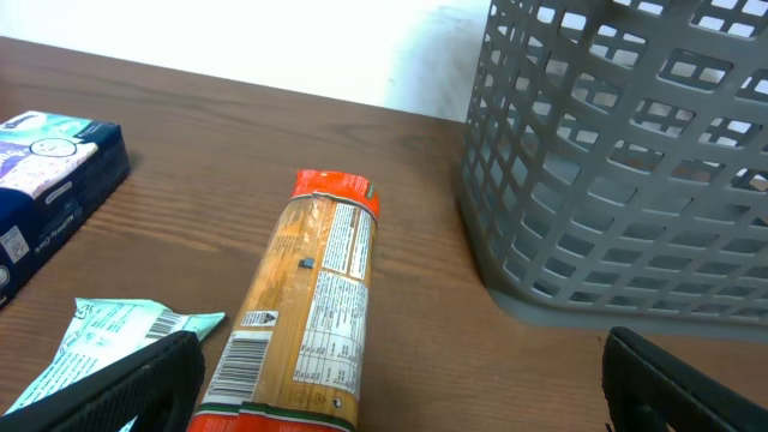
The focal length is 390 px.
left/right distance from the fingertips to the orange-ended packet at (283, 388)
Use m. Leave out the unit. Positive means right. -0.054
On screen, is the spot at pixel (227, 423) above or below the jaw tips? below
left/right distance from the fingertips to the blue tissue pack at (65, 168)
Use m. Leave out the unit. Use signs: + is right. -0.232
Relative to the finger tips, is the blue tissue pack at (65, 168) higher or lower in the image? higher
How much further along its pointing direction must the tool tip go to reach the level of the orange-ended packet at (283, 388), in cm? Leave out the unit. 7.3
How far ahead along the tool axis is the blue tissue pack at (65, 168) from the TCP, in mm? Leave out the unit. 194
